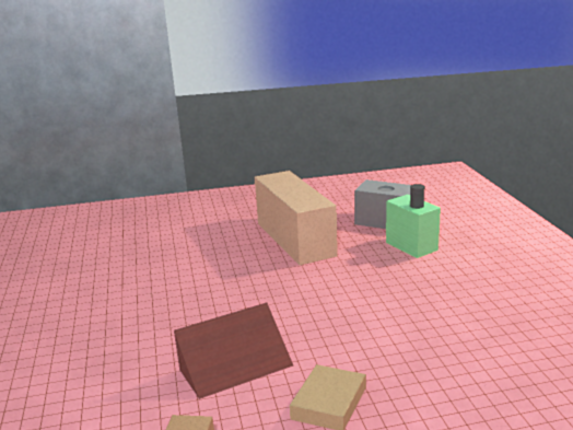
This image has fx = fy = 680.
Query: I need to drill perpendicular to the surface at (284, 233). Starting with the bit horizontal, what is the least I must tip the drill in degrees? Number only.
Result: 0
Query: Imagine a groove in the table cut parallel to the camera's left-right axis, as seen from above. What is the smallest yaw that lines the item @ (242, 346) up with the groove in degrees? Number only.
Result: 27
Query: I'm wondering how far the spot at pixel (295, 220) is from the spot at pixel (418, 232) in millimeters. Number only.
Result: 157
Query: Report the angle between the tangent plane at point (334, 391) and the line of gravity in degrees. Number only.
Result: 90
